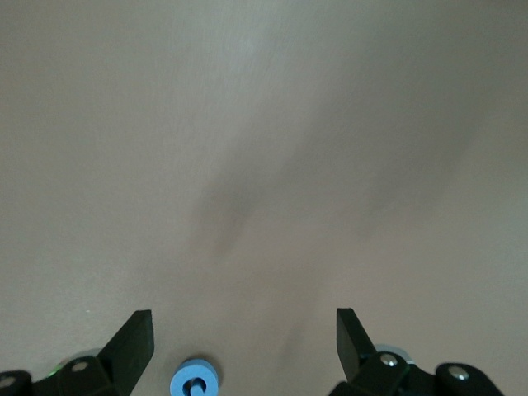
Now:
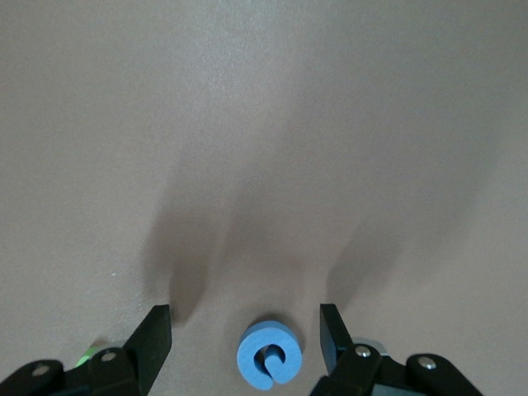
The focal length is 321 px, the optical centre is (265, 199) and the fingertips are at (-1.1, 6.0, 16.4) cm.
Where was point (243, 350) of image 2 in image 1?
[175, 379]
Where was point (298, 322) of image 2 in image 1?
[220, 362]
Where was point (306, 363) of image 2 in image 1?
[222, 394]
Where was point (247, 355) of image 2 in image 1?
[178, 383]
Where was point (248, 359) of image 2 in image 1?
[178, 386]
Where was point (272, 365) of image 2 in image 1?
[195, 393]
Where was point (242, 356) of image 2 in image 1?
[174, 384]
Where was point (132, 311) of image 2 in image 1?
[97, 339]
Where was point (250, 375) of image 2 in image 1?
out of view
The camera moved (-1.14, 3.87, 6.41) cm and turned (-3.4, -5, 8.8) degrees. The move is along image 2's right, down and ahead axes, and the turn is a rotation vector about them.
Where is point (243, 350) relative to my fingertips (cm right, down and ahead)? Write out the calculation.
Match in image 1: (175, 379)
Lens distortion: small, but there's too little parallax to triangulate reliably
Depth ≈ 15.3 cm
Right of the camera = (x - centre x) × depth / focal length = (243 - 265) × 15.3 / 321 = -1.0 cm
Down from the camera = (y - centre y) × depth / focal length = (350 - 199) × 15.3 / 321 = 7.2 cm
From the fingertips = (right, down, depth) - fingertips = (-1.0, 7.2, 15.3) - (-1.1, 6.0, 16.4) = (0.1, 1.2, -1.1) cm
Between the fingers? maybe
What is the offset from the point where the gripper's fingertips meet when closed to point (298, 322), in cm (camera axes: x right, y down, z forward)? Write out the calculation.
Match in image 1: (220, 362)
Lens distortion: small
Without the rotation = (220, 362) rotated by (3.4, 5, -8.8) degrees = (272, 341)
Shift in x = 272 - 298 = -26 px
Pixels from centre = 272 - 265 = 7 px
Depth = (focal length × move right - pixels from centre × move ahead) / shift = (321 × (-1.14) - 7 × 6.41) / (-26) = (-365.94 - 44.87) / (-26) = -410.81 / (-26) = 15.8 cm
Right of the camera = (x - centre x) × depth / focal length = (298 - 265) × 15.8 / 321 = 1.6 cm
Down from the camera = (y - centre y) × depth / focal length = (322 - 199) × 15.8 / 321 = 6.1 cm
From the fingertips = (right, down, depth) - fingertips = (1.6, 6.1, 15.8) - (-1.1, 6.0, 16.4) = (2.7, 0.1, -0.6) cm
Between the fingers? maybe
